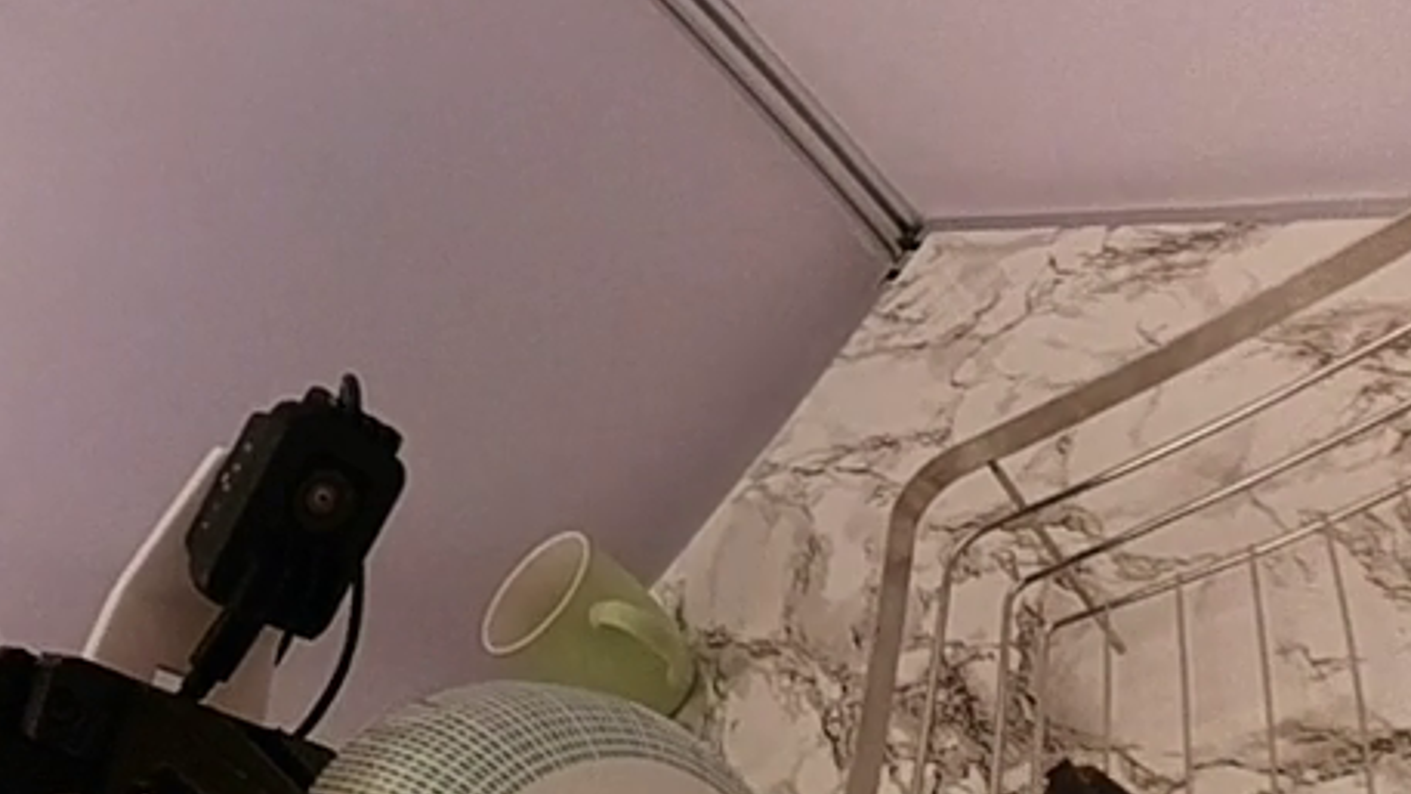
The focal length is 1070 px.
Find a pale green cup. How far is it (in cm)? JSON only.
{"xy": [569, 619], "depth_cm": 52.3}
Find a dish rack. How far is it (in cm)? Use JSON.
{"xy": [1282, 610], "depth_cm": 31.0}
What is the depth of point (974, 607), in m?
0.445
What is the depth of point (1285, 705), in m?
0.282
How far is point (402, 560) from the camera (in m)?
0.713
